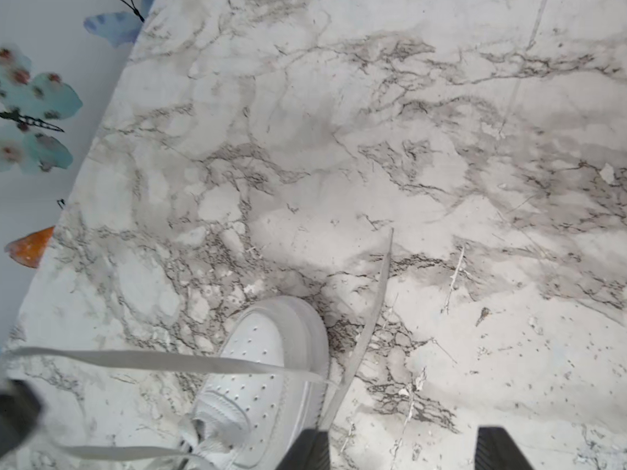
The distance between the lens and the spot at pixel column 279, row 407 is 248 millimeters.
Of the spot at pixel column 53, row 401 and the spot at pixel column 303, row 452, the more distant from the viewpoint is the spot at pixel column 53, row 401.
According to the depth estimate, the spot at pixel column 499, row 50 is 270 millimeters from the camera.
